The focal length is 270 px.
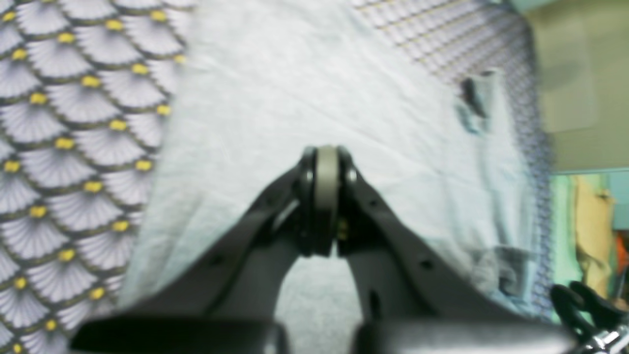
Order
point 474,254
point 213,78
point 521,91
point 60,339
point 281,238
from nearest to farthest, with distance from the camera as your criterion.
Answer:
point 281,238 → point 60,339 → point 213,78 → point 474,254 → point 521,91

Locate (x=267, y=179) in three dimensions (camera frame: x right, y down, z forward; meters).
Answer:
(-0.043, -0.001, 0.219)

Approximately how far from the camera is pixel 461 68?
0.436m

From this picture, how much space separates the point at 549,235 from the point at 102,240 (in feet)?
2.675

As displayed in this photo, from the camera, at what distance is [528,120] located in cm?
59.8

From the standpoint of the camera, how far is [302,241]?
0.354ft

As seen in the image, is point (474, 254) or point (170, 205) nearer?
point (170, 205)

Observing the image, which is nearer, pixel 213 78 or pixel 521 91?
pixel 213 78

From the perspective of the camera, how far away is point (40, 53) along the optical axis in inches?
5.88

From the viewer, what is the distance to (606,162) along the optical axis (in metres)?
0.607

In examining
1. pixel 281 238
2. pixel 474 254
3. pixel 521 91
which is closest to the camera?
pixel 281 238

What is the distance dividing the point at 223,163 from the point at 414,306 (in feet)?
0.575

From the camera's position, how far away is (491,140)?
0.476m

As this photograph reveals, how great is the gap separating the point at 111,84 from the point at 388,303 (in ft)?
0.661

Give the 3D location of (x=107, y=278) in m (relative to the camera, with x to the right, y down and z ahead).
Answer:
(-0.127, 0.059, 0.159)

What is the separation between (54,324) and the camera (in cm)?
14.4

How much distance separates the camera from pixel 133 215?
0.557 ft

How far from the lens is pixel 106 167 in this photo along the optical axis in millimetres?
163

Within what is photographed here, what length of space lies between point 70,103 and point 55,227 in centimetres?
7.3

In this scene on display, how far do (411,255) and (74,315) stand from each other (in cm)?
19.1

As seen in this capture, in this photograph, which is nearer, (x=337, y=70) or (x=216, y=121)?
(x=216, y=121)

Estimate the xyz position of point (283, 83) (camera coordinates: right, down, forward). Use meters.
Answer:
(-0.032, -0.086, 0.237)

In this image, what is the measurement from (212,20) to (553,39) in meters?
0.828
